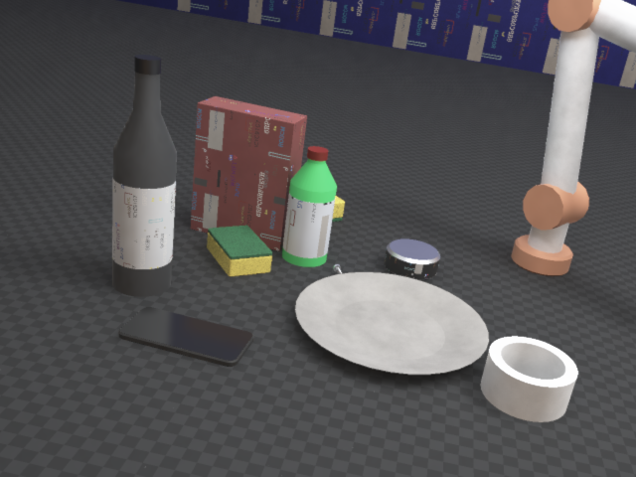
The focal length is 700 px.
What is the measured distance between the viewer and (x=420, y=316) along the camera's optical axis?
956mm

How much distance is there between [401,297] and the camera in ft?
3.26

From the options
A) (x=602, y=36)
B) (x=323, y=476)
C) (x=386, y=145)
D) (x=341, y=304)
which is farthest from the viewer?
(x=386, y=145)

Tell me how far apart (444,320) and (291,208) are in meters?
0.28

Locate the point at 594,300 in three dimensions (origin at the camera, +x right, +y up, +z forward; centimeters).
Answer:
(43.4, -9.7, 107.8)

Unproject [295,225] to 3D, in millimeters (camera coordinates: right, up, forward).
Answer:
(-33, 20, 1041)

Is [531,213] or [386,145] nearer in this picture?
[531,213]

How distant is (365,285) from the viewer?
1001 mm

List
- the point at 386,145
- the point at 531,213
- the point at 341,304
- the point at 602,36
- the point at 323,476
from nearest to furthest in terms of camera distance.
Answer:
the point at 323,476 → the point at 341,304 → the point at 602,36 → the point at 531,213 → the point at 386,145

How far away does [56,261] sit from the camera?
3.222ft

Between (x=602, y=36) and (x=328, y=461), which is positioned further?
(x=602, y=36)

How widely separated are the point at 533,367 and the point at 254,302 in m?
0.37

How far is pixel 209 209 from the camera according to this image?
3.649 ft

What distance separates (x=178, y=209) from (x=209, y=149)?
6.75 inches

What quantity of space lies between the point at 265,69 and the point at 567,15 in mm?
1536

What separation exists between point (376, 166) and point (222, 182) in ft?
1.85

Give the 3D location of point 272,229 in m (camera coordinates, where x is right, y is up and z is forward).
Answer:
(-0.070, 0.015, 1.089)

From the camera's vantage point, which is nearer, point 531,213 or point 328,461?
point 328,461

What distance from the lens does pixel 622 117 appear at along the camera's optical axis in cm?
250.3

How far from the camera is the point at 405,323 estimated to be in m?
0.93

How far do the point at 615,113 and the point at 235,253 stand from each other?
2.04m

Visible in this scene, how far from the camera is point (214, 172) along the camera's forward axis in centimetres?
108.6

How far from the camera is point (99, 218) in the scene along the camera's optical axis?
1.13 m
